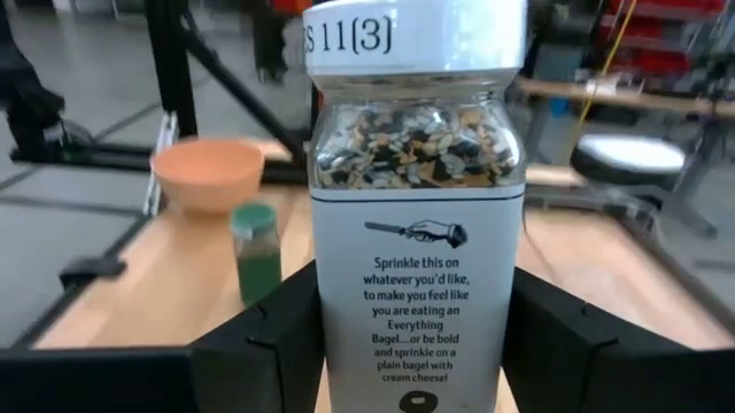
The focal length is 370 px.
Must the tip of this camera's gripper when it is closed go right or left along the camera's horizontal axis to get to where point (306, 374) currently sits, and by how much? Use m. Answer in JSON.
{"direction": "left", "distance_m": 0.023}

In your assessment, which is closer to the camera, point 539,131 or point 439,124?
point 439,124

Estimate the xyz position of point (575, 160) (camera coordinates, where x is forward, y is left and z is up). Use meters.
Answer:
(1.783, -0.999, 0.235)

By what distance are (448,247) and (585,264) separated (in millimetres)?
526

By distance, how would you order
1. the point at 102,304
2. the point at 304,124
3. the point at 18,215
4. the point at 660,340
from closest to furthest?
the point at 660,340 → the point at 102,304 → the point at 18,215 → the point at 304,124

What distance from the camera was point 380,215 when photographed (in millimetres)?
73

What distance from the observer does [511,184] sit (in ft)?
0.232

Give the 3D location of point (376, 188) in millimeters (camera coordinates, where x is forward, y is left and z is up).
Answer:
(71, -1, 4)

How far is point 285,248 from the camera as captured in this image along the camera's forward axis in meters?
0.482

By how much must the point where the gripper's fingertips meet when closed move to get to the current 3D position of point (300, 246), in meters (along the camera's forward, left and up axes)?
(0.381, 0.101, -0.031)

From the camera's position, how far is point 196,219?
518 millimetres

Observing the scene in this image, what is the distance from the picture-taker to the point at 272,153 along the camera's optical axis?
68.9cm

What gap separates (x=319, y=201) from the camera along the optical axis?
0.074 metres

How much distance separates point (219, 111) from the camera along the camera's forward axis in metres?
3.236

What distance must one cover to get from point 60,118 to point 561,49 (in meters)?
2.153

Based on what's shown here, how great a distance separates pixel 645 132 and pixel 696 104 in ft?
7.454

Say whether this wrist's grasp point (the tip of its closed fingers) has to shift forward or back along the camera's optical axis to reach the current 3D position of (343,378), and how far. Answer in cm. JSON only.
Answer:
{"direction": "back", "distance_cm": 2.4}

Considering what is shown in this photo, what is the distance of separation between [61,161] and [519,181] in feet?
2.477

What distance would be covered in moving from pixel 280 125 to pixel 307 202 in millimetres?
127

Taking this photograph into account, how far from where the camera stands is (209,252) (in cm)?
46.1

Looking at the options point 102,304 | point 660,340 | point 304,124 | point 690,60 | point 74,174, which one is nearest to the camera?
point 660,340

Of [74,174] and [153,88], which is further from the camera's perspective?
[153,88]

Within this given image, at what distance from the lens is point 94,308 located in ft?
1.213

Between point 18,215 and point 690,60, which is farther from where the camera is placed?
point 690,60

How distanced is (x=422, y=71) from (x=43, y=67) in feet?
16.081

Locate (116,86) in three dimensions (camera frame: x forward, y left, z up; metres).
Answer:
(3.375, 2.320, 1.121)

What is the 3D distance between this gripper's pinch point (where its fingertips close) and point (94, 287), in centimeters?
42.1
